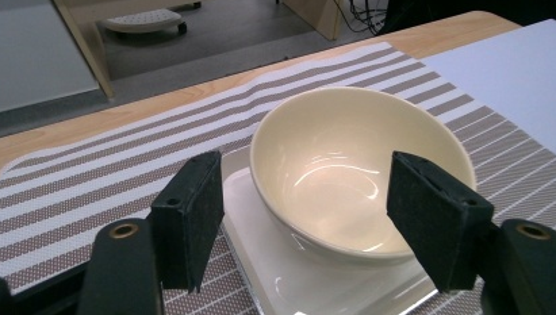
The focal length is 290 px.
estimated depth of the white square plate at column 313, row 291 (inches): 7.1
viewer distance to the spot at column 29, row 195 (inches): 8.8
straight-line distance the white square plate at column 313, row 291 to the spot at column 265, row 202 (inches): 2.9
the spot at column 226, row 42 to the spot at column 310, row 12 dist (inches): 20.1
